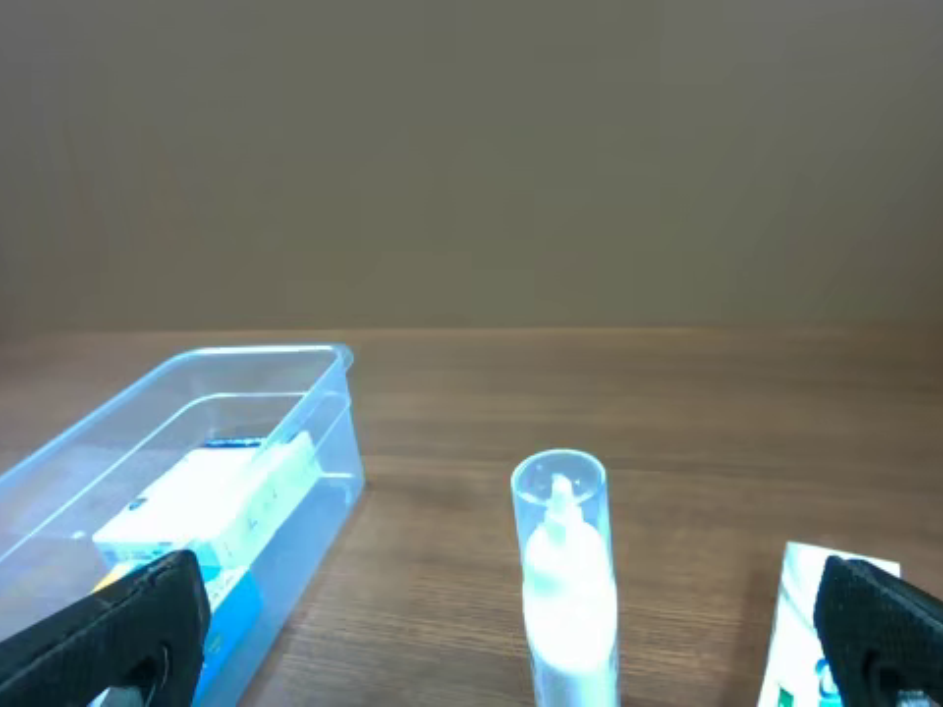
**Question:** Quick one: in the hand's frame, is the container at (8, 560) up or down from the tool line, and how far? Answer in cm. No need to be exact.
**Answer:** Down 15 cm

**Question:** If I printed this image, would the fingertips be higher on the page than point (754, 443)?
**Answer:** No

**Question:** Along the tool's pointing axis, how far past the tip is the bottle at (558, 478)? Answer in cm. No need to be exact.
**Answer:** 9 cm

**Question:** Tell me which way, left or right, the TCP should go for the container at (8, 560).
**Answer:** Left

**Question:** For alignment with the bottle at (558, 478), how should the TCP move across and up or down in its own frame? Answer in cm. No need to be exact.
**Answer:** Right 1 cm; down 4 cm

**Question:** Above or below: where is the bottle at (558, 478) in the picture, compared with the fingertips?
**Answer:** Above

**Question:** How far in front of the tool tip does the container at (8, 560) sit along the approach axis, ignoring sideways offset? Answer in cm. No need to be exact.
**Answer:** 16 cm

